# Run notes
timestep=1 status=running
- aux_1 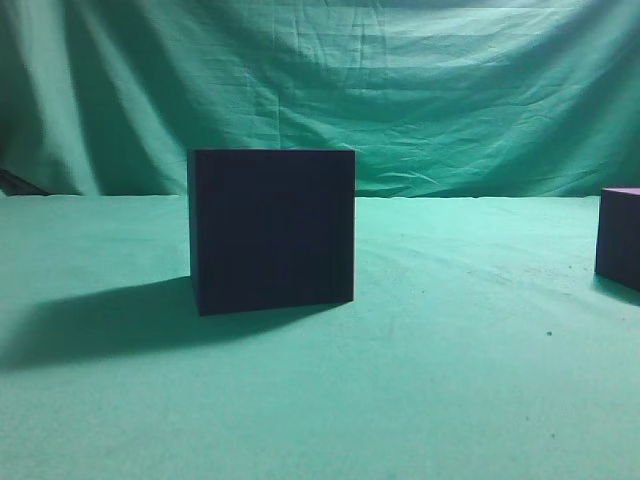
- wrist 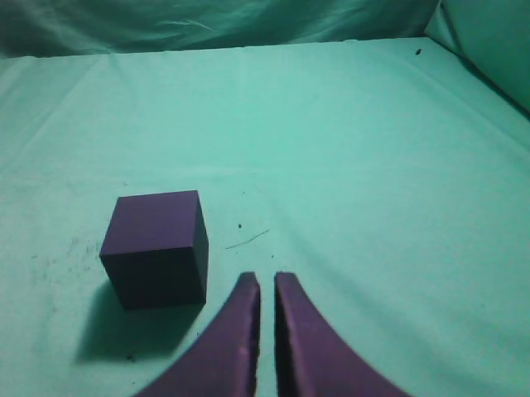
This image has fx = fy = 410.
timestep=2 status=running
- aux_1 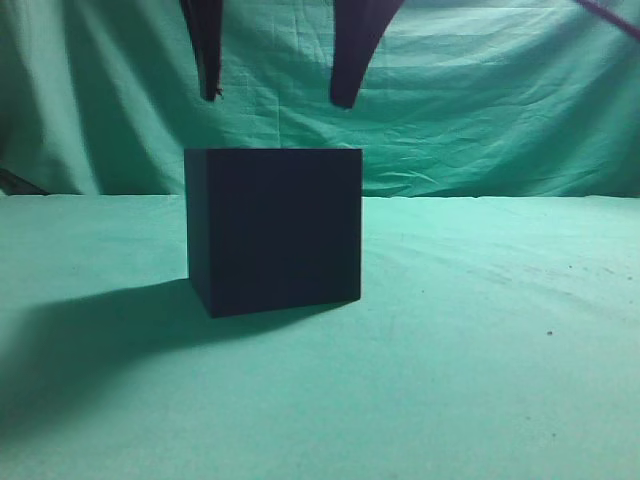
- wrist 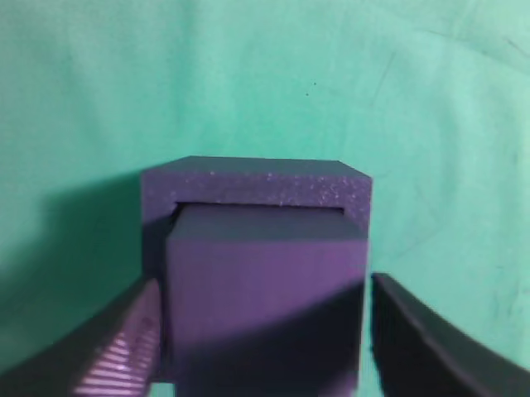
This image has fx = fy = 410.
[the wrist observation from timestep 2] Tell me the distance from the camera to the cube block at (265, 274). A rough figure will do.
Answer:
roughly 4 inches
